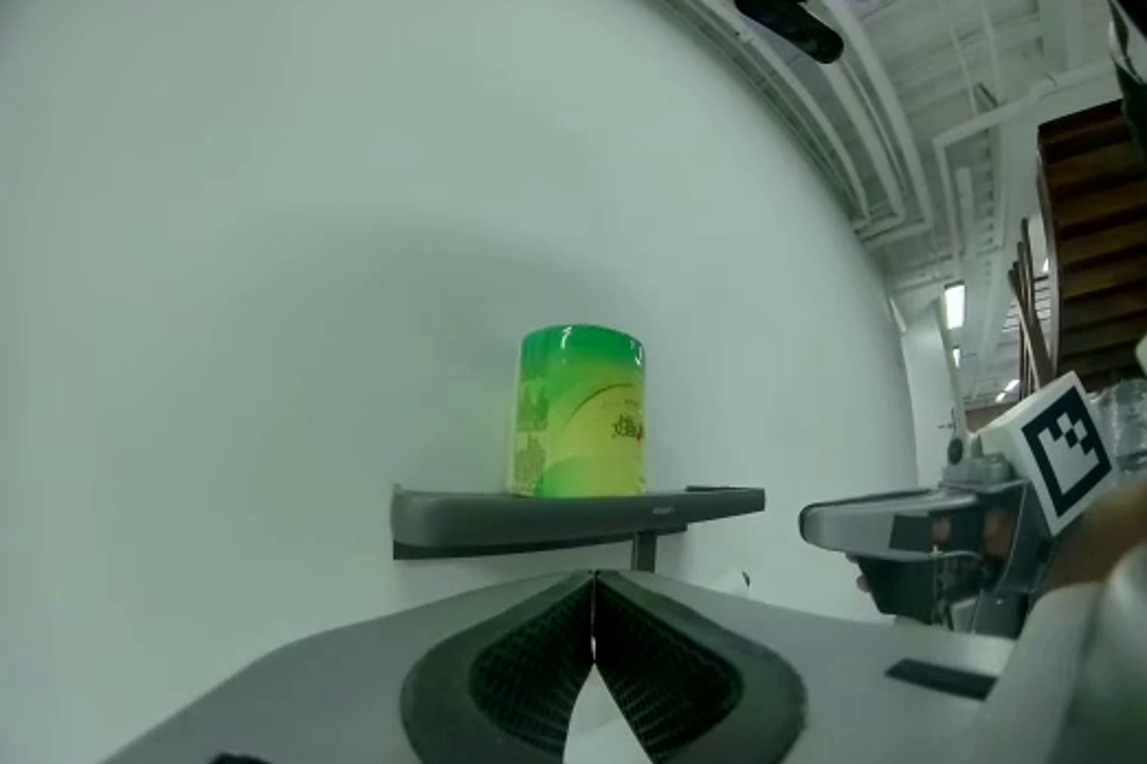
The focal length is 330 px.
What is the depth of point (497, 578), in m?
0.225
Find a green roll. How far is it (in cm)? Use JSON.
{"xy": [576, 444], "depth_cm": 18.2}
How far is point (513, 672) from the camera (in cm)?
6.5
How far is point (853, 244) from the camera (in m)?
1.444
